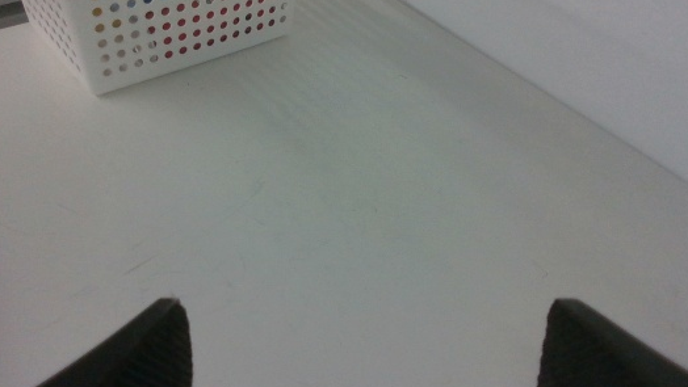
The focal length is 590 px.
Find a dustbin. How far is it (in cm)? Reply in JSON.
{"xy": [155, 22], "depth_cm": 56.8}
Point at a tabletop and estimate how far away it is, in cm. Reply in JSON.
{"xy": [352, 245], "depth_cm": 48.7}
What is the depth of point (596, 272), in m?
0.492
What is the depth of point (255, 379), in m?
0.395
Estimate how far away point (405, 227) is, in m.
0.508
